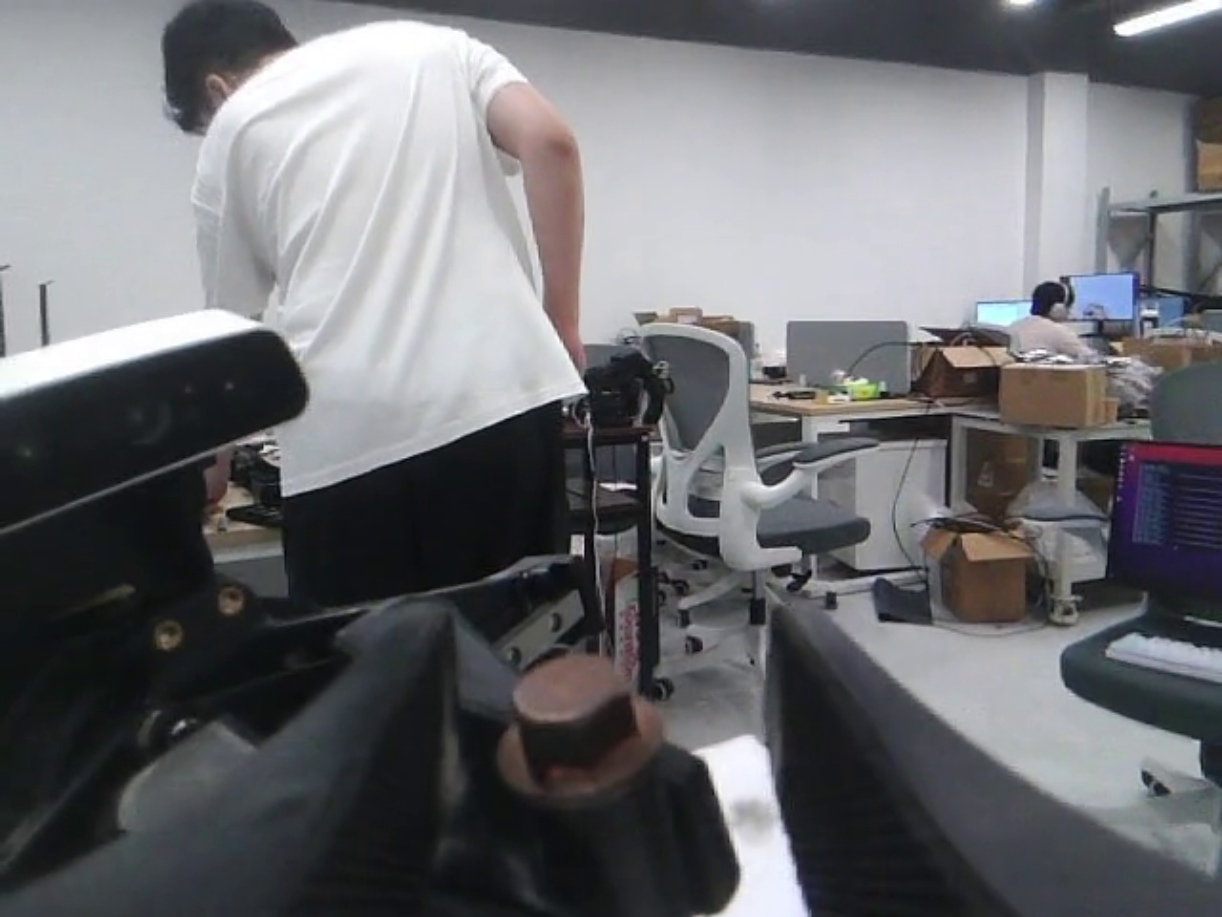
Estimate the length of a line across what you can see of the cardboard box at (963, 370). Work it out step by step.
Real span: about 22.3 cm
Edge pixels: (963, 346), (963, 398)
Span in pixels = 398 - 346 = 52 px
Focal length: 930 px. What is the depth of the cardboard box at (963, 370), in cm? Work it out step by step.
Distance = focal length * real span / span in pixels = 930 * 22.3 / 52 = 398.8 cm
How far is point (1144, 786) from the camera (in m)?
2.217
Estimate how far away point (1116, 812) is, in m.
2.110
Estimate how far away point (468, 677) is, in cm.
15.1
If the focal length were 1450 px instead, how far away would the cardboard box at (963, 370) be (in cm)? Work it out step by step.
Distance = focal length * real span / span in pixels = 1450 * 22.3 / 52 = 621.8 cm
